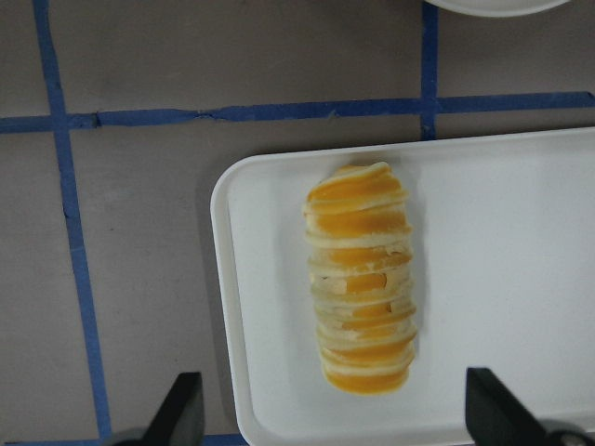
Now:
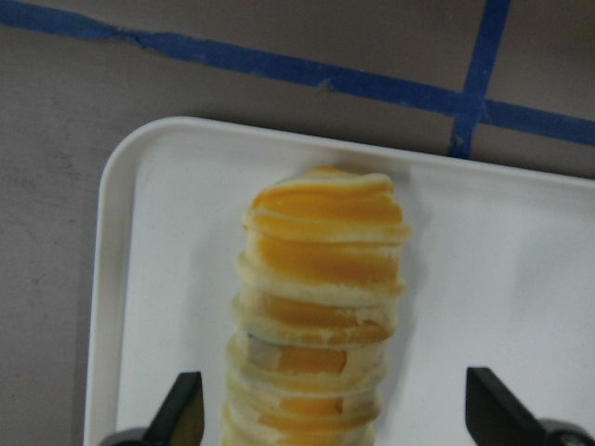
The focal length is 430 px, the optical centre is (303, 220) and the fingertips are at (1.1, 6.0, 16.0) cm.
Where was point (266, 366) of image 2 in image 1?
[339, 293]
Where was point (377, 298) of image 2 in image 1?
[396, 237]
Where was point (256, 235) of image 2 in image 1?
[314, 217]
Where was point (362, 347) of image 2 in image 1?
[394, 268]
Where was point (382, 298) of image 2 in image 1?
[399, 236]
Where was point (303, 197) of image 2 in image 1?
[338, 187]
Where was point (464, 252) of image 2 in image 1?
[446, 198]
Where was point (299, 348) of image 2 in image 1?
[356, 276]
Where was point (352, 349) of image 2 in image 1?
[389, 271]
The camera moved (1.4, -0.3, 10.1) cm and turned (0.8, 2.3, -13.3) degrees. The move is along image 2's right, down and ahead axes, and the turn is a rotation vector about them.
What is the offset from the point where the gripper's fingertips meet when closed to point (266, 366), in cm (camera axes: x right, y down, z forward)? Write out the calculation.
Match in image 1: (339, 293)
Lens distortion: small
Without the rotation = (339, 293) rotated by (-0.8, -2.3, 13.3) degrees = (303, 303)
Shift in y = 303 - 366 = -63 px
Pixels from centre = 303 - 220 = 83 px
Depth = (focal length * move down - pixels from centre * move ahead) / shift = (430 * (-0.3) - 83 * 10.1) / (-63) = (-129 - 838.3) / (-63) = -967.3 / (-63) = 15.4 cm
Right of the camera = (x - centre x) * depth / focal length = (266 - 303) * 15.4 / 430 = -1.3 cm
Down from the camera = (y - centre y) * depth / focal length = (366 - 220) * 15.4 / 430 = 5.2 cm
Offset = (right, down, depth) - fingertips = (-1.3, 5.2, 15.4) - (1.1, 6.0, 16.0) = (-2.4, -0.8, -0.6) cm
Between the fingers? maybe
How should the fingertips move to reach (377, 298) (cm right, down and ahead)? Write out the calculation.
Match in image 1: (396, 237)
Lens distortion: small
Without the rotation = (396, 237) rotated by (-0.8, -2.3, 13.3) degrees = (371, 262)
Shift in y = 262 - 298 = -36 px
Pixels from centre = 262 - 220 = 42 px
Depth = (focal length * move down - pixels from centre * move ahead) / shift = (430 * (-0.3) - 42 * 10.1) / (-36) = (-129 - 424.2) / (-36) = -553.2 / (-36) = 15.4 cm
Right of the camera = (x - centre x) * depth / focal length = (377 - 303) * 15.4 / 430 = 2.7 cm
Down from the camera = (y - centre y) * depth / focal length = (298 - 220) * 15.4 / 430 = 2.8 cm
Offset = (right, down, depth) - fingertips = (2.7, 2.8, 15.4) - (1.1, 6.0, 16.0) = (1.6, -3.2, -0.6) cm
Between the fingers? no
